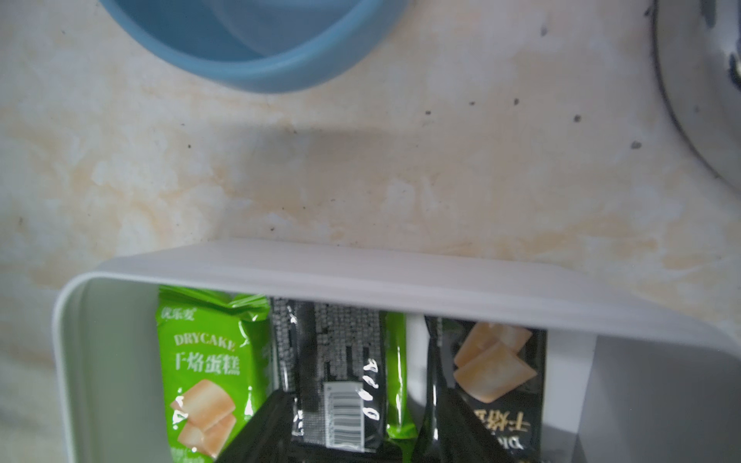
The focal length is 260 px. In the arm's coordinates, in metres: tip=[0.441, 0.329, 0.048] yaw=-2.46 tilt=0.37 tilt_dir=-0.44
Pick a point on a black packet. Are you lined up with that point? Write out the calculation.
Black packet: pixel (341, 360)
Going straight down, the gripper lands at: (368, 385)
Gap right in the image ≈ -0.010 m
Gap up in the image ≈ 0.008 m
Image right, in the arm's axes = (cos(yaw), sin(yaw)) = (cos(-2.46), sin(-2.46)) = (-0.777, -0.630)
Image up, in the arm's axes = (-sin(yaw), cos(yaw)) = (0.630, -0.777)
Move = gap right × image right + gap up × image up = -0.010 × (-0.777, -0.630) + 0.008 × (0.630, -0.777) = (0.013, 0.000) m
New position = tip + move = (0.441, 0.329) + (0.013, 0.000) = (0.454, 0.329) m
Distance to move = √(0.013² + 0.000²) = 0.013 m
Lined up (within 0.02 m)? 0.013 < 0.02, so yes
